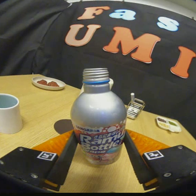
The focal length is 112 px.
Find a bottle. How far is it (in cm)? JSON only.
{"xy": [98, 115], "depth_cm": 10.1}
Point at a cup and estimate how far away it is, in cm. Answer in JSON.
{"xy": [3, 113], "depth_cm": 14.1}
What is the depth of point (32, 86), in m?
0.502
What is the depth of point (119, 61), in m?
0.736
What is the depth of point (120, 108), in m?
0.111
